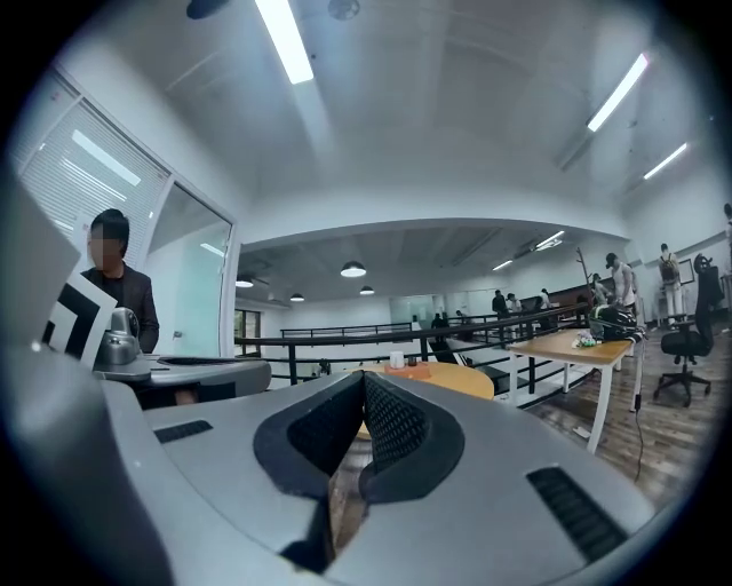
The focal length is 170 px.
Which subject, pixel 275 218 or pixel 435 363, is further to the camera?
pixel 275 218

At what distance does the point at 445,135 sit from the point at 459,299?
5.535 metres

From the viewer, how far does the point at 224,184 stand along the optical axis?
1.529 metres

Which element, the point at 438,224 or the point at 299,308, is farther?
the point at 299,308

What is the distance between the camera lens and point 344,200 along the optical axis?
6.159ft

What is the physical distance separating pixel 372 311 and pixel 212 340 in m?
5.725

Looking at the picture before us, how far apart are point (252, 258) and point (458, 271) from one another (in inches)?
288.51

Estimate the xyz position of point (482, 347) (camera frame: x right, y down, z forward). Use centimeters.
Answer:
(118.3, 58.4, 152.6)

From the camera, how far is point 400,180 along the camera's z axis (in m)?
1.882

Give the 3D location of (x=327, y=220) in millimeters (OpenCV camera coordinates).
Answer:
(-426, -777, 1829)

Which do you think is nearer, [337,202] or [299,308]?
[337,202]

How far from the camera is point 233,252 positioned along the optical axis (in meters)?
1.712

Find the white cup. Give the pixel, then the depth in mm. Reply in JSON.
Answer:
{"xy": [396, 358], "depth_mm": 976}

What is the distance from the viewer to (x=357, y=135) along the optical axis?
1996 millimetres

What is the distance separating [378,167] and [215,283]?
7.861 ft

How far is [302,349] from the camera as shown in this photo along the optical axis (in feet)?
23.269

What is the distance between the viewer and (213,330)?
1468mm

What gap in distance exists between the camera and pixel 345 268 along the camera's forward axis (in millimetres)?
3337
